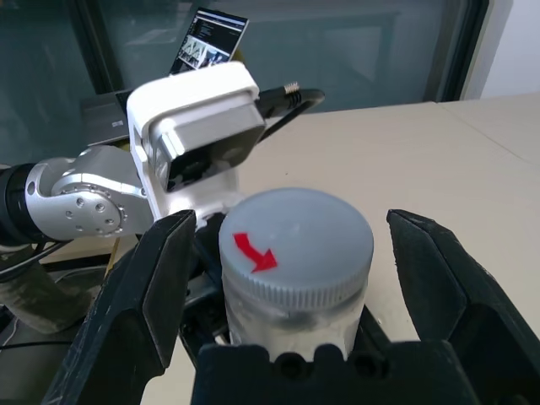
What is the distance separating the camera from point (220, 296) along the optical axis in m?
0.140

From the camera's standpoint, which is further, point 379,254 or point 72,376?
point 379,254

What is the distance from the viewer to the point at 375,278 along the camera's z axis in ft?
1.177

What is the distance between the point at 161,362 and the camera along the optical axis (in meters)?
0.083

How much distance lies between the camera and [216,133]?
0.126 metres

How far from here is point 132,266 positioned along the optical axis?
85 mm

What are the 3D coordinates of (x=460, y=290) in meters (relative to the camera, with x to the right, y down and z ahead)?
(0.047, 0.021, 0.077)

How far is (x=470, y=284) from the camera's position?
0.256ft

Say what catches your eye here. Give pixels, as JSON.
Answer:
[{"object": "red arrow", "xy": [256, 254]}]

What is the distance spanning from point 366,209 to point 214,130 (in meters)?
0.369

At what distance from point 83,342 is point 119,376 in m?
0.011

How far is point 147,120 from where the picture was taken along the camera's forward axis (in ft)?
0.398

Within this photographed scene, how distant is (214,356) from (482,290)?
0.062m

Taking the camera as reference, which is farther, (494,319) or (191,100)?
(191,100)

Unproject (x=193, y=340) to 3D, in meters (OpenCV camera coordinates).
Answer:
(-0.028, 0.056, 0.134)

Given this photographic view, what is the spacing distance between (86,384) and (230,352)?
0.086 ft

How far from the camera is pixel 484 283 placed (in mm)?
78
